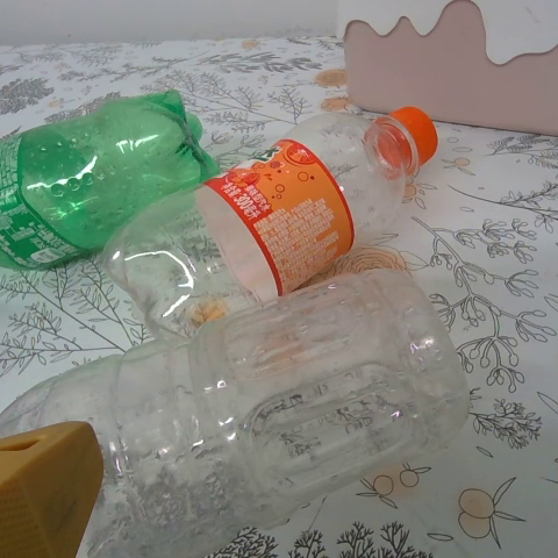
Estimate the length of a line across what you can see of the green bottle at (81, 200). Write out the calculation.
Actual size ≈ 6.1 cm
Endpoints: (55, 124), (99, 249)
Size in the image = √((99 - 55)² + (249 - 124)²) = 133 px
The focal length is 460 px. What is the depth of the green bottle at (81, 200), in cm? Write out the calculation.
Distance from the camera = focal length · actual size / size in the image = 460 · 6.1 / 133 = 21.1 cm
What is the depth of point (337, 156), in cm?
19.0
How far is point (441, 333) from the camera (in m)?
0.122
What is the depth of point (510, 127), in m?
0.275
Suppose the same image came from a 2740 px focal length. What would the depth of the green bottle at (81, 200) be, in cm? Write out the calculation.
Distance from the camera = focal length · actual size / size in the image = 2740 · 6.1 / 133 = 125.7 cm
